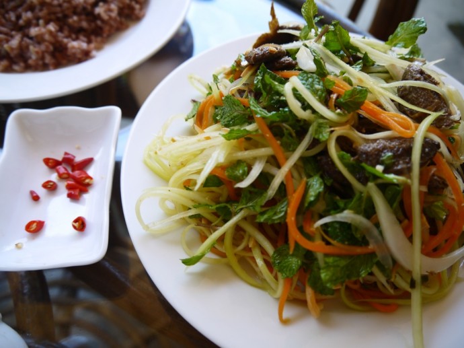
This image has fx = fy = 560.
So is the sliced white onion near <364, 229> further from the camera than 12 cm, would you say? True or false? true
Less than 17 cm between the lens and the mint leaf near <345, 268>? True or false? false
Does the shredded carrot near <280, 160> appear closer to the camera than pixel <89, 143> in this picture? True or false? true
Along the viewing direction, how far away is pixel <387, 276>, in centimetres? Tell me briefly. 29 cm.
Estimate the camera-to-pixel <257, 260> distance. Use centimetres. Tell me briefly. Somewhere near 31 cm.
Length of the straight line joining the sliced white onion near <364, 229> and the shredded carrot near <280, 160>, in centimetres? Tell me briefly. 6 cm
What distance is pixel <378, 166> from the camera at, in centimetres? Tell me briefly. The camera is 28 cm from pixel <378, 166>.
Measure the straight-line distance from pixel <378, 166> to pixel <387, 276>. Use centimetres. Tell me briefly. Looks like 6 cm.
